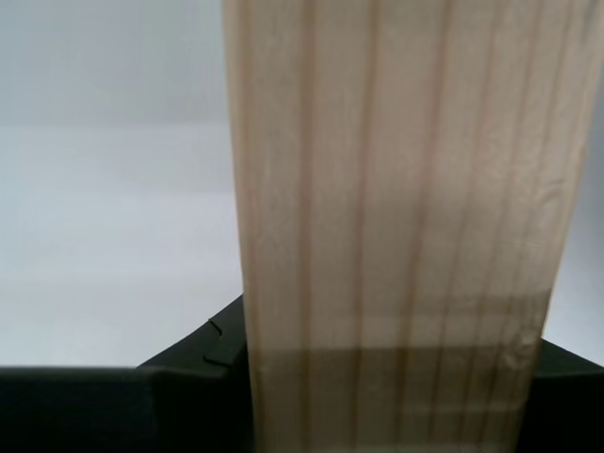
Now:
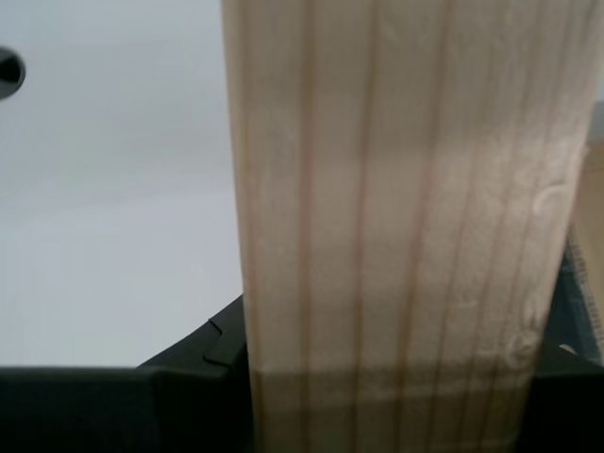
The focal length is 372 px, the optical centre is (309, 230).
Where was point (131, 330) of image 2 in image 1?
[157, 217]
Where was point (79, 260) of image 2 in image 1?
[93, 108]
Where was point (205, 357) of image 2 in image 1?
on the gripper
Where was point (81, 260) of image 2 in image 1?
[96, 109]
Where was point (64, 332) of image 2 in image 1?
[69, 205]
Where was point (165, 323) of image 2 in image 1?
[203, 215]
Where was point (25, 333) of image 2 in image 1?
[18, 198]
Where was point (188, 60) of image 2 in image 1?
out of view
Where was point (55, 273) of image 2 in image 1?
[59, 122]
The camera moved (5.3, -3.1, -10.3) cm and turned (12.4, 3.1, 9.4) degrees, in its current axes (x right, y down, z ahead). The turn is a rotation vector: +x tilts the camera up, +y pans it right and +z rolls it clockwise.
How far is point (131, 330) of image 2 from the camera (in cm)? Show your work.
Same point in image 1: (157, 217)
Lens distortion: small
Without the rotation = (157, 217) rotated by (-12.4, -3.1, -9.4) degrees = (136, 327)
Parallax in x = 136 − 131 = 5 px, too small to triangulate
Estimated depth ≈ 34.3 cm
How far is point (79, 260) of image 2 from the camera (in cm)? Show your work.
Same point in image 1: (93, 108)
Lens distortion: small
Without the rotation = (93, 108) rotated by (-12.4, -3.1, -9.4) degrees = (63, 227)
Parallax in y = 227 − 260 = -33 px
Pixels from centre = 227 − 230 = -3 px
Depth = (focal length × move down − pixels from centre × move ahead) / parallax = (372 × (-3.1) − (-3) × (-10.3)) / (-33) = (-1153.2 − 30.9) / (-33) = -1184.1 / (-33) = 35.9 cm
